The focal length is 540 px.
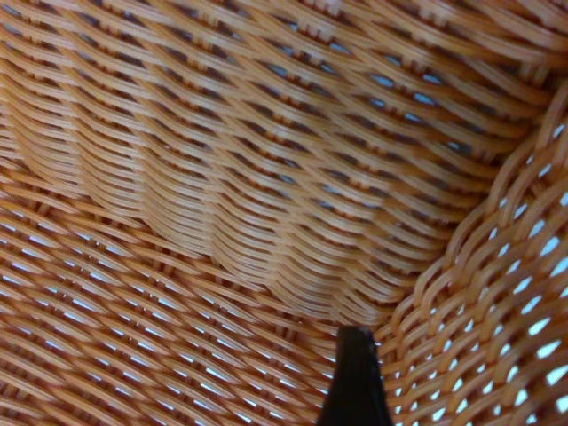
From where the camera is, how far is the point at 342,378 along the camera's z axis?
0.101 meters

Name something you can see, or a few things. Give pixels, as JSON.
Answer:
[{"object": "weave", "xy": [222, 177]}]

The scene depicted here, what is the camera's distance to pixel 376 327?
0.210m

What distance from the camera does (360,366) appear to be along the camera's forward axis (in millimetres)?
104

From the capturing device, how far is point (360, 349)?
0.365 ft
